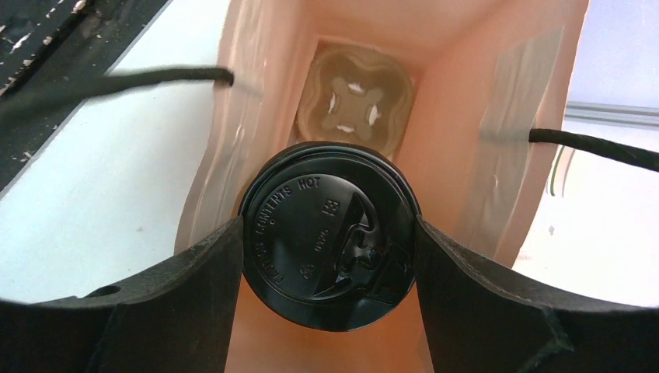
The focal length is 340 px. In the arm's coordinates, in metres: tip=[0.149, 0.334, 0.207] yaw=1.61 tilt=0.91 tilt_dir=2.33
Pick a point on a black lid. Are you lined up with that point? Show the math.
Black lid: pixel (330, 206)
Going straight down, the gripper lands at: (328, 224)
Error right in the image ~ -0.002 m
Error up in the image ~ 0.010 m
Image right, in the arm's axes = (cos(yaw), sin(yaw)) = (cos(1.61), sin(1.61)) = (-0.039, 0.999)
Image up, in the arm's axes = (-sin(yaw), cos(yaw)) = (-0.999, -0.039)
Move = error right * image right + error up * image up = -0.002 * (-0.039, 0.999) + 0.010 * (-0.999, -0.039) = (-0.010, -0.002) m
Goal = tip + move = (0.149, 0.334) + (-0.010, -0.002) = (0.139, 0.332) m
Length of the move = sqrt((-0.010)**2 + (-0.002)**2) = 0.010 m
Lined up (within 0.02 m)? 0.010 < 0.02, so yes
